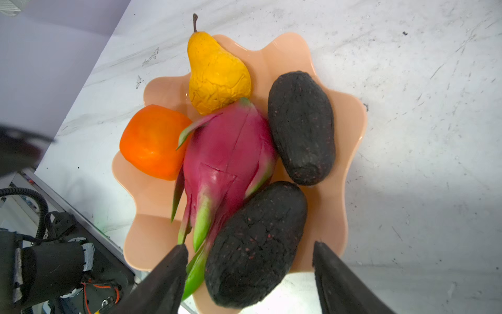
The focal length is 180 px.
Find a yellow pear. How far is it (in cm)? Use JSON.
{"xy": [220, 79], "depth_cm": 17.1}
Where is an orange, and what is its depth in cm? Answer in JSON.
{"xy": [149, 141], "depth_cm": 16.4}
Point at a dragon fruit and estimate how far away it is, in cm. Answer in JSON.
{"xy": [230, 157], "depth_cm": 13.5}
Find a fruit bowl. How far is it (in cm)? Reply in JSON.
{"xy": [152, 236], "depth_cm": 17.9}
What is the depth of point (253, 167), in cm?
13.7
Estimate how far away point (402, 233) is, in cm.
15.9
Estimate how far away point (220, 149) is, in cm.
13.8
